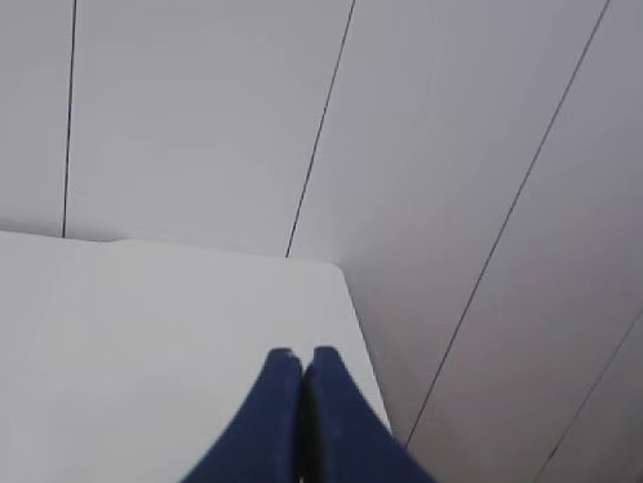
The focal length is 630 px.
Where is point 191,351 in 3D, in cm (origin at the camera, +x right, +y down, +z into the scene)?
(-19.0, 16.1, 92.5)

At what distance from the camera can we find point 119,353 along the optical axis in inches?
35.02

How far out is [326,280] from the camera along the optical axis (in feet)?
3.807

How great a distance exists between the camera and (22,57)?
3.026ft

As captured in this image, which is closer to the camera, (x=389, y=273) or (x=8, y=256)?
(x=8, y=256)

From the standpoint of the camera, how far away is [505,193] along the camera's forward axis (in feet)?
3.862

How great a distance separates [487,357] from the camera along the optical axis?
140.9cm

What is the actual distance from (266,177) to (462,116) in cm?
35.0

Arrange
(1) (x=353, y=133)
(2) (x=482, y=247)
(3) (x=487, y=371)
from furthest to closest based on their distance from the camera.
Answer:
(3) (x=487, y=371)
(2) (x=482, y=247)
(1) (x=353, y=133)

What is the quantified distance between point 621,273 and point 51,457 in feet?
3.652

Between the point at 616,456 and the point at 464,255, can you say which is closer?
the point at 464,255

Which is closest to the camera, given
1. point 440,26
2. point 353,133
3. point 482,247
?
point 440,26

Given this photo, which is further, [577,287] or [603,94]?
[577,287]

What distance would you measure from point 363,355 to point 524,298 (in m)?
0.483

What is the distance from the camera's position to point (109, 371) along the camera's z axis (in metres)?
0.857

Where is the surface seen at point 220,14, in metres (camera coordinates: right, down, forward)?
(-0.149, -0.334, 0.929)

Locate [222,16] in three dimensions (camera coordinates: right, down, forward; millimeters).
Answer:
(-146, -333, 931)

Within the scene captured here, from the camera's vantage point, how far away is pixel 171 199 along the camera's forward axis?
109.0 cm

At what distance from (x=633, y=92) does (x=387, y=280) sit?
1.781ft

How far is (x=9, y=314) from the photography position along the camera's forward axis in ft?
2.961

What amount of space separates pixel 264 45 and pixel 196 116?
0.157 metres

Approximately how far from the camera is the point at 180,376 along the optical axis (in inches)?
34.58

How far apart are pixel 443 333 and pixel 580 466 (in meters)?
0.639
